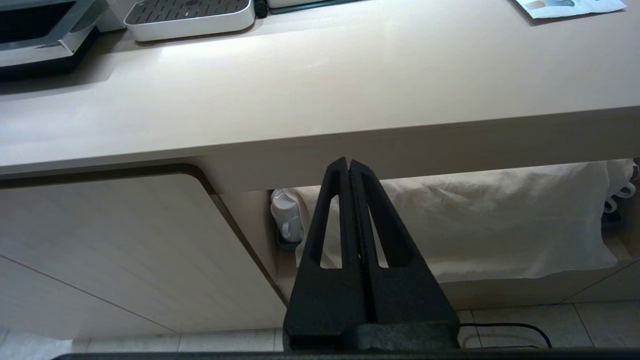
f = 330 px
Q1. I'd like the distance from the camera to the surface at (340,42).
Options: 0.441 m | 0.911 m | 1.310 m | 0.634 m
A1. 0.441 m

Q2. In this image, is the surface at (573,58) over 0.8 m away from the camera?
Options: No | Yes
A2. No

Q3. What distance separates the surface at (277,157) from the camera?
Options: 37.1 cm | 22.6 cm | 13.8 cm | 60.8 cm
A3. 37.1 cm

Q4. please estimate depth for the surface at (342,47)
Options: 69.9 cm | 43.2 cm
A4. 43.2 cm

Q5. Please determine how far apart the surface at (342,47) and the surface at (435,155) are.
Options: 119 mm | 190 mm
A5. 190 mm

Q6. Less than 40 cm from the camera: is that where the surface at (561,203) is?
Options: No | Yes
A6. No

